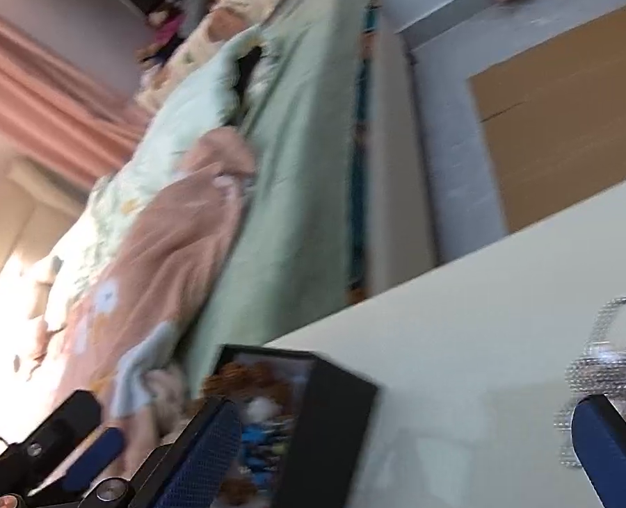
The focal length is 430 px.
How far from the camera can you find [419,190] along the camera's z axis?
840 millimetres

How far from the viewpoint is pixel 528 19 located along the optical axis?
110.9 centimetres

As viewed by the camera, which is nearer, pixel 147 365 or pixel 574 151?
pixel 147 365

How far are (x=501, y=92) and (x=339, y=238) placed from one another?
77.8 cm

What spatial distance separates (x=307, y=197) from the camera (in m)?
0.529

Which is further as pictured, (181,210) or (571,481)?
(181,210)

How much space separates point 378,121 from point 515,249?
66.3 centimetres

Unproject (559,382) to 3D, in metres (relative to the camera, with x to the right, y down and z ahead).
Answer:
(0.113, 0.060, 0.169)

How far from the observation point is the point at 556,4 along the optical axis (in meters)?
1.054

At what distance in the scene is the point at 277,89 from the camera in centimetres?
81.0

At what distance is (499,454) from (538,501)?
0.032m

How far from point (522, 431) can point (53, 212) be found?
101.14 inches

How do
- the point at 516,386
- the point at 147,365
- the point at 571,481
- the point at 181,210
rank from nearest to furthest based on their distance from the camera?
the point at 571,481
the point at 516,386
the point at 147,365
the point at 181,210

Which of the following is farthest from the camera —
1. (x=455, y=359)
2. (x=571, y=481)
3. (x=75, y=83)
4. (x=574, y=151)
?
(x=75, y=83)

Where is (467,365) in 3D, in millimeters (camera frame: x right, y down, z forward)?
(82, 60, 213)

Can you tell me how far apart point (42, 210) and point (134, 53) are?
3.250 feet

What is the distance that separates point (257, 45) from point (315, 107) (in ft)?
1.164

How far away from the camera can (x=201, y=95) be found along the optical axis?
0.816m

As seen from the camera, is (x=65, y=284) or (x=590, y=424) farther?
(x=65, y=284)

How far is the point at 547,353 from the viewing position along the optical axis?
182mm

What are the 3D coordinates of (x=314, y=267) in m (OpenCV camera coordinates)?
(0.001, 0.015, 0.479)

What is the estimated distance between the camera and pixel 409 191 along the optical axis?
788mm

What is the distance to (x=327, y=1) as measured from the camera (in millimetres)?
1029
